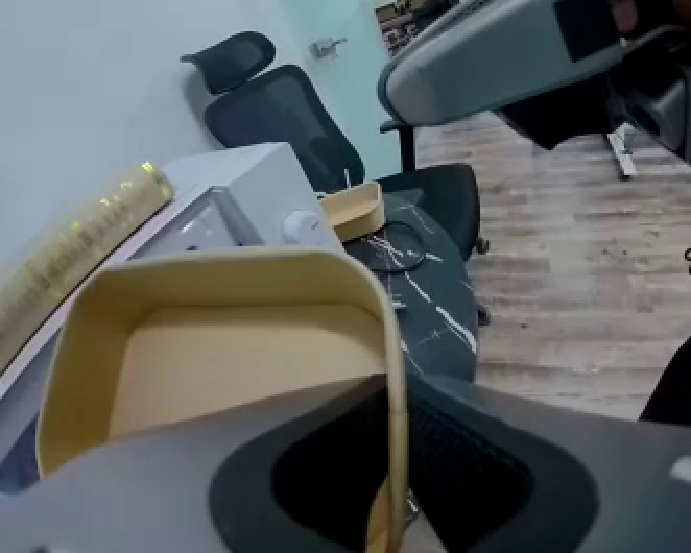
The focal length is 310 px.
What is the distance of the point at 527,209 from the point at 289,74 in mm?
1279

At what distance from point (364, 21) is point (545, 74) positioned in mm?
2154

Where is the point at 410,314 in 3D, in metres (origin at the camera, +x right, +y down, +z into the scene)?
(0.084, 0.051, 0.412)

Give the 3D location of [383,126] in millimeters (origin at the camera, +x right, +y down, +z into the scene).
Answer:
(137, -587, 1135)

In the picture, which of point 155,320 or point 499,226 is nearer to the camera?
point 155,320

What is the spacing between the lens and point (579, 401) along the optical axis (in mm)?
792

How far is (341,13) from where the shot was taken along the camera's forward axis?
140.8 centimetres

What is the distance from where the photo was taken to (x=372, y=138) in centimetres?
171.8

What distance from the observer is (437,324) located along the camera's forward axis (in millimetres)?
383

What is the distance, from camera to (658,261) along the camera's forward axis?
0.892 m

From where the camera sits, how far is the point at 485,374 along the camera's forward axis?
100.3 cm

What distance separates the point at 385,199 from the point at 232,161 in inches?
15.05

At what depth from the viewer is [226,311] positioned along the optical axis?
0.516ft

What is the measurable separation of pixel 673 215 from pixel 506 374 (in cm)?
110.5

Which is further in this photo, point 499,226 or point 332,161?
point 499,226

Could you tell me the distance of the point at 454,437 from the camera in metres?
0.077

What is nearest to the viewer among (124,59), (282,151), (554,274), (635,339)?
(282,151)

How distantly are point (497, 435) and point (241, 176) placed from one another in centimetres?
26.3

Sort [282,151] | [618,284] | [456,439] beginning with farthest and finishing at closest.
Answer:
[618,284] → [282,151] → [456,439]

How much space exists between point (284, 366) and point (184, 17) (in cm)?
119.0

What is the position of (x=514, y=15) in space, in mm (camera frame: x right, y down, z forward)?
(45, -71, 60)

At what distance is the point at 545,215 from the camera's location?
132.2 cm

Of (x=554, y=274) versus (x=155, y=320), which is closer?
(x=155, y=320)
